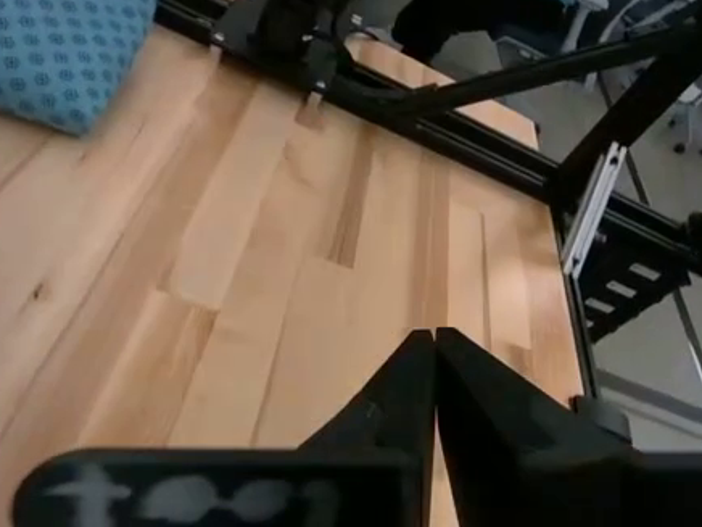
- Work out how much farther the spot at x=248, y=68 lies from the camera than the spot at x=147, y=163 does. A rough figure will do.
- Behind the spot at x=147, y=163, at a greater camera distance, sits the spot at x=248, y=68, by 0.13 meters.
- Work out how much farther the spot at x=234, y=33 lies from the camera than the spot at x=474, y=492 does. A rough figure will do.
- Behind the spot at x=474, y=492, at a greater camera distance, sits the spot at x=234, y=33, by 0.46 meters.
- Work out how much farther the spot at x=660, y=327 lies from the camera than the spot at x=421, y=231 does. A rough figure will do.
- Behind the spot at x=421, y=231, at a greater camera distance, sits the spot at x=660, y=327, by 1.62 meters.
